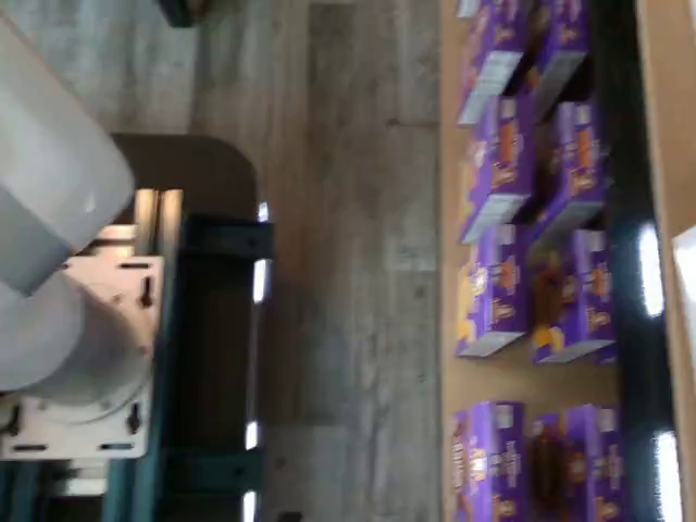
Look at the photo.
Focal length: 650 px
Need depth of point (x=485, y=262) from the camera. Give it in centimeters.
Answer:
roughly 83.1 centimeters
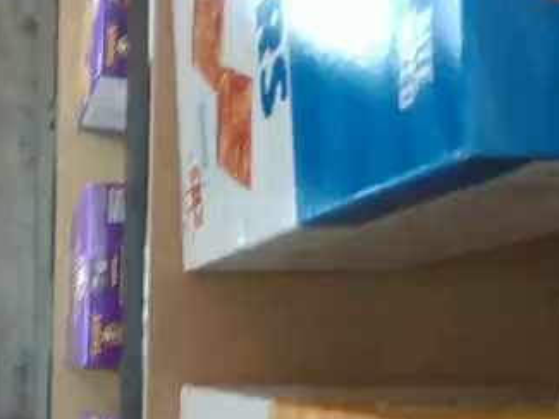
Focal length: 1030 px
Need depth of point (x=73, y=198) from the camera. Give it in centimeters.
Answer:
roughly 99.4 centimeters
